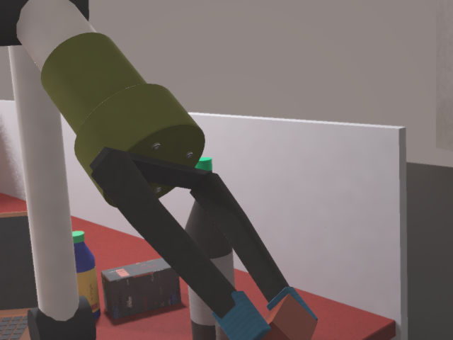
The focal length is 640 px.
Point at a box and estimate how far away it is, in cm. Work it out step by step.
Position in the image: (140, 287)
Endpoints: (136, 264), (146, 311)
Size in pixels = sqrt((146 - 136)^2 + (311 - 264)^2) = 48 px
Real size: about 8.9 cm
Depth = focal length * real size / size in pixels = 640 * 8.9 / 48 = 118.7 cm
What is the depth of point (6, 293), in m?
1.18
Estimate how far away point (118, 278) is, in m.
1.15
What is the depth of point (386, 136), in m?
1.02
